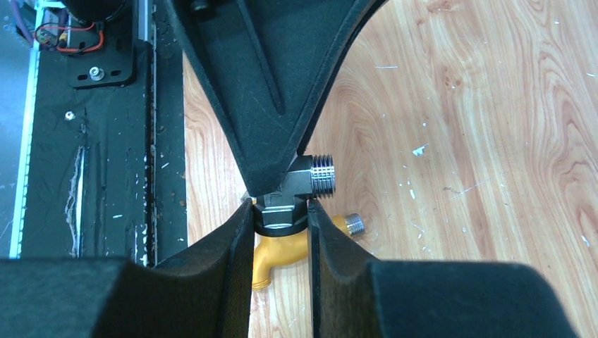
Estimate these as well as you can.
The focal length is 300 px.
- Assuming camera axes x forward, y left, z up, what's the position vector of the brass-orange bent spout with respect to the gripper fingertips, in mm?
= [101, 7, -50]
